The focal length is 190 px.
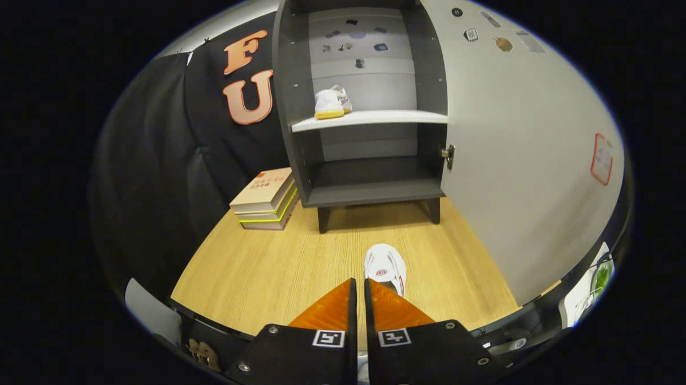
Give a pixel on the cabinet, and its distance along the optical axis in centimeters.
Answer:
[363, 105], 55.3 centimeters

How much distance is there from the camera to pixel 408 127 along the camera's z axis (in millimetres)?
609

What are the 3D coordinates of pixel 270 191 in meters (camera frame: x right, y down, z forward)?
(-0.218, -0.005, 0.539)

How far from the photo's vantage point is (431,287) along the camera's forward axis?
0.955 feet

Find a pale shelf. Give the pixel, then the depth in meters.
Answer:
(380, 119), 0.320 meters

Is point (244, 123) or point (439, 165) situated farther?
point (244, 123)

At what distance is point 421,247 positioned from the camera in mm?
405

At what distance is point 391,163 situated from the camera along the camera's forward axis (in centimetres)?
60.4

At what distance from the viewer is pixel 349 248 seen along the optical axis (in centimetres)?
43.5

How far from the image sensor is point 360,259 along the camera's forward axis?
0.399 m

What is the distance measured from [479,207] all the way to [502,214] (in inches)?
2.49

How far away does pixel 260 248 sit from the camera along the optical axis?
46.8 centimetres

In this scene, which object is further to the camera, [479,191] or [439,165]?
[439,165]

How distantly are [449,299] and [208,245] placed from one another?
70.0 centimetres

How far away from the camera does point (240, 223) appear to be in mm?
604

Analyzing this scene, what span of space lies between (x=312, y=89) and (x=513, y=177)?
0.574 metres

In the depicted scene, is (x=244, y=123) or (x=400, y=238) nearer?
(x=400, y=238)

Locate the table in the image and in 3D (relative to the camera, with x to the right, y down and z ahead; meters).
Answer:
(260, 271), at (-0.206, 0.213, 0.386)

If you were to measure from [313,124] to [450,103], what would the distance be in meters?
0.275

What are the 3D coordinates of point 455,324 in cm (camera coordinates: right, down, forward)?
(5.2, 7.1, 5.4)
